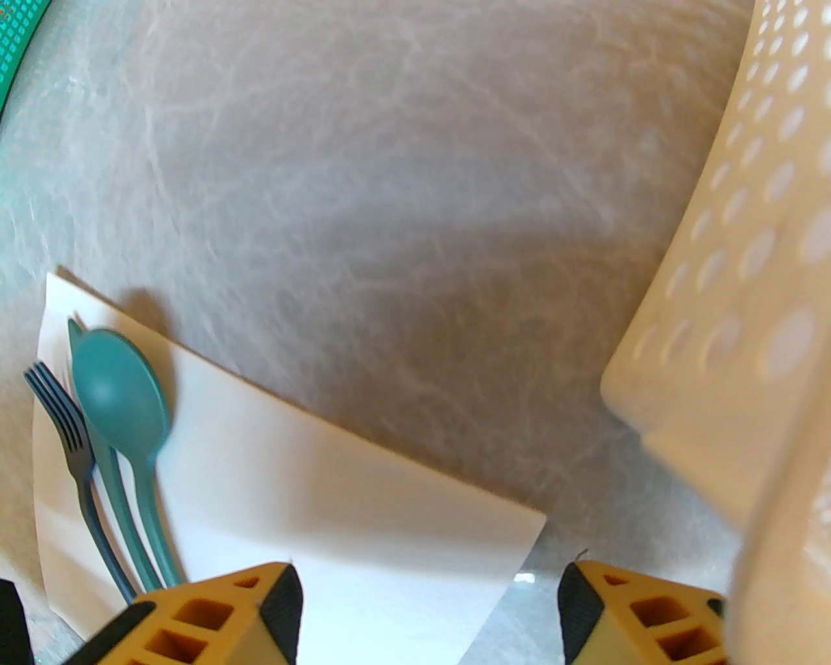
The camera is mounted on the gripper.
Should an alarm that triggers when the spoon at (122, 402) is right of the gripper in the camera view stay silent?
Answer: yes
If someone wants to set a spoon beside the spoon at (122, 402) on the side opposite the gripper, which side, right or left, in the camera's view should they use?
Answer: left
